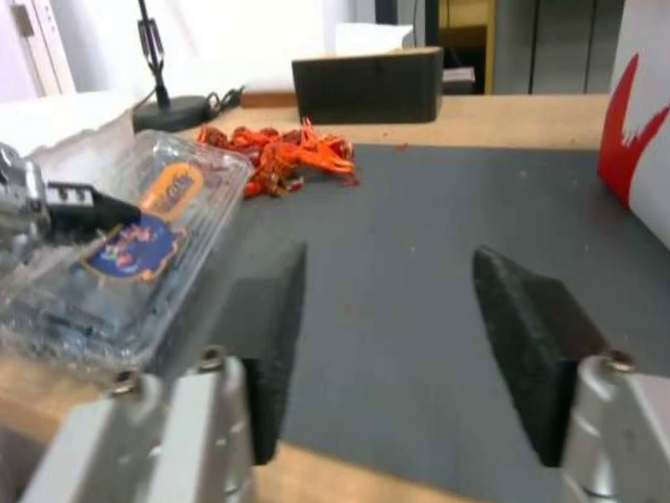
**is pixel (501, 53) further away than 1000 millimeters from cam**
yes

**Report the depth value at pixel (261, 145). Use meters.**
0.540 meters

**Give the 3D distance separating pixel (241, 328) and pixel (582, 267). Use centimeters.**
28.6 centimeters

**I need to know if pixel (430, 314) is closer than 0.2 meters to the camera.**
no

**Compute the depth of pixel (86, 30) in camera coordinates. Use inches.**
40.8 inches

